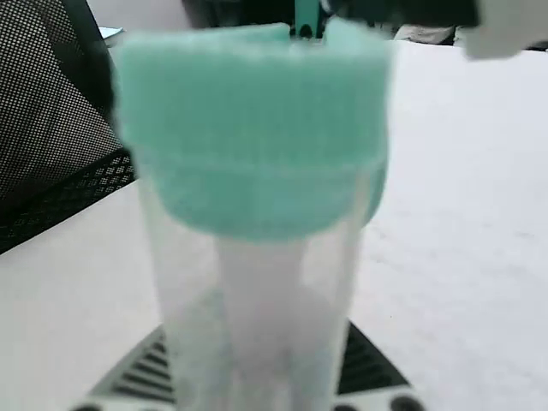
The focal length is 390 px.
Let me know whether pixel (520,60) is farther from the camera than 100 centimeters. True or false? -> False.
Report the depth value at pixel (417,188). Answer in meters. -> The range from the camera to pixel (417,188) is 0.330 meters.
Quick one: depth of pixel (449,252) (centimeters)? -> Pixel (449,252) lies at roughly 26.9 centimeters from the camera.
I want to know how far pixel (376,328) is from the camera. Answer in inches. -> Pixel (376,328) has a depth from the camera of 9.3 inches.
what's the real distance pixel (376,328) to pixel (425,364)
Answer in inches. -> distance from pixel (376,328) to pixel (425,364) is roughly 1.3 inches
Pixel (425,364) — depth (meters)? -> Pixel (425,364) sits 0.212 meters from the camera.
